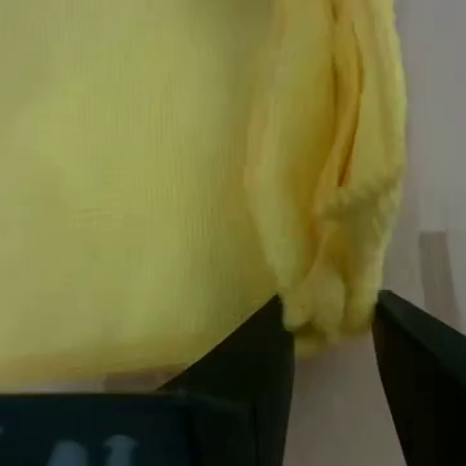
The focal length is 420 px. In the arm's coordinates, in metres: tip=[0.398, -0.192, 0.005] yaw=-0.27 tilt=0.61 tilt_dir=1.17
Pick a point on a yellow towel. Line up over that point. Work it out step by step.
Yellow towel: at (140, 148)
Where the gripper would land: (331, 310)
Offset right in the picture ≈ -0.055 m
Offset up in the picture ≈ 0.049 m
Picture right, in the arm's axes = (cos(yaw), sin(yaw)) = (cos(-0.27), sin(-0.27)) = (0.964, -0.267)
Picture up, in the arm's axes = (-sin(yaw), cos(yaw)) = (0.267, 0.964)
Move = offset right * picture right + offset up * picture up = -0.055 * (0.964, -0.267) + 0.049 * (0.267, 0.964) = (-0.040, 0.062) m
Target = tip + move = (0.398, -0.192) + (-0.040, 0.062) = (0.358, -0.130) m
Distance to move = sqrt((-0.040)^2 + 0.062^2) = 0.074 m
Lined up before the move (within 0.02 m)? 0.074 >= 0.02, so no
